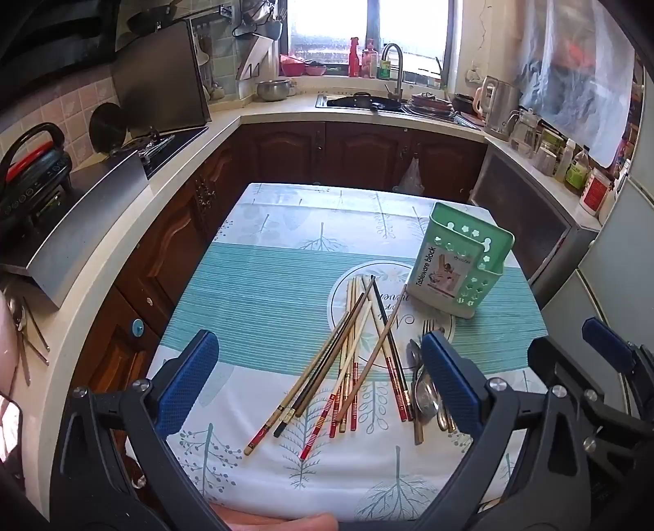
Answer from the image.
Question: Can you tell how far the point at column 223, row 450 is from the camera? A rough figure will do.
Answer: 25 cm

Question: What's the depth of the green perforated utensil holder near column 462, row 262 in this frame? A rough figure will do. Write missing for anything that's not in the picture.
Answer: 35 cm

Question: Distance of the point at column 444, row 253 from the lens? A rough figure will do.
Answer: 36 cm

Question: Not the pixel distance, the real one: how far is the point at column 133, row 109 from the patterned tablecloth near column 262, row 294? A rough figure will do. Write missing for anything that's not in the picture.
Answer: 102 cm

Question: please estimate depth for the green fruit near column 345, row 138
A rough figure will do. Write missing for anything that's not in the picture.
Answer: missing

